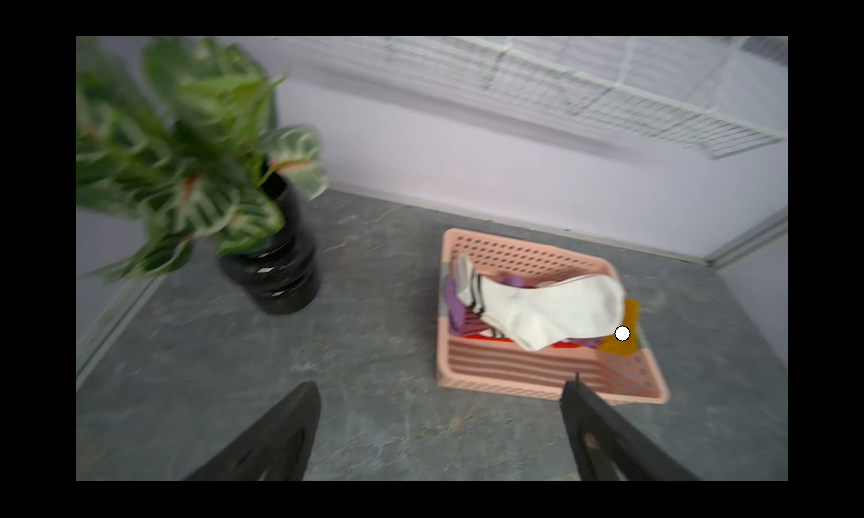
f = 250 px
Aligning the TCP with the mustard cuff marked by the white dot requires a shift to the right.
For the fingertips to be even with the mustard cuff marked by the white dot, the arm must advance 21 cm.
